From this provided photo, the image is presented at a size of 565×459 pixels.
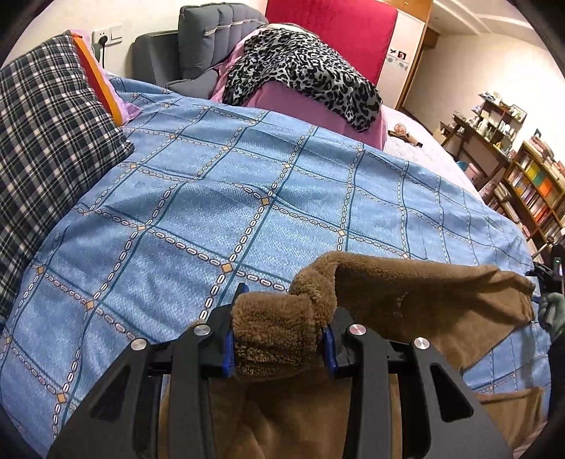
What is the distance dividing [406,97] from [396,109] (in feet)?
8.022

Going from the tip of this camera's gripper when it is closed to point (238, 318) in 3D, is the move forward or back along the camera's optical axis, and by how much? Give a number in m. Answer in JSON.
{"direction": "back", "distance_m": 0.046}

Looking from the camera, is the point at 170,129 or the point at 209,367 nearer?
the point at 209,367

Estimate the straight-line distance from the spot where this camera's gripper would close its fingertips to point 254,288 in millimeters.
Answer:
120

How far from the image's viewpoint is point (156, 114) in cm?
43.5

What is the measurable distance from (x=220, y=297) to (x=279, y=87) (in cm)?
80.6

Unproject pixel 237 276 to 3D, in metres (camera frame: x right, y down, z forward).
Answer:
(-0.049, 0.051, 0.249)

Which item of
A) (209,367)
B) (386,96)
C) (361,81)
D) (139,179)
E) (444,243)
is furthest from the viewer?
(386,96)

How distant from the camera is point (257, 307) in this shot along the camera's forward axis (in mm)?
87

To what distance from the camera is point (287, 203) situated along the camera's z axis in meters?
0.346

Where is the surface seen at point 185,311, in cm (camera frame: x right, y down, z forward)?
(-10.1, 8.4, 20.9)

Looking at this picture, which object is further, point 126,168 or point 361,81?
point 361,81

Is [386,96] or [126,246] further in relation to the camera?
[386,96]

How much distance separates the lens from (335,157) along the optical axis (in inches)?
17.78

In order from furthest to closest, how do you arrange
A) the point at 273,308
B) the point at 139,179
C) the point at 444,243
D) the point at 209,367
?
the point at 444,243, the point at 139,179, the point at 273,308, the point at 209,367

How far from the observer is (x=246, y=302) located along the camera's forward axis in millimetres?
89

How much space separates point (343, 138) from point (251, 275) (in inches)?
17.20

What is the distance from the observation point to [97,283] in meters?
0.192

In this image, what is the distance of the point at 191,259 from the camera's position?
246mm

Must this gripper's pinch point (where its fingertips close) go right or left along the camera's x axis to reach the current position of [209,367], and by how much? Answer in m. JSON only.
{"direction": "left", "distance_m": 0.023}

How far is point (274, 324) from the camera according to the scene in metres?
0.084

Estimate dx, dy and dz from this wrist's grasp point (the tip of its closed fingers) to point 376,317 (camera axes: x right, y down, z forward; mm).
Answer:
(67, 24, 1)

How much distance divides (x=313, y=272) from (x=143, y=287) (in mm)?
209

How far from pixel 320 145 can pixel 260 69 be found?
0.756 metres

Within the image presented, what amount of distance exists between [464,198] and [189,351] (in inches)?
30.68

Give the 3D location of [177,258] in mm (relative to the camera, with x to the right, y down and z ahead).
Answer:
(-123, 31, 242)

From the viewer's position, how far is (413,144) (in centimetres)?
127.6
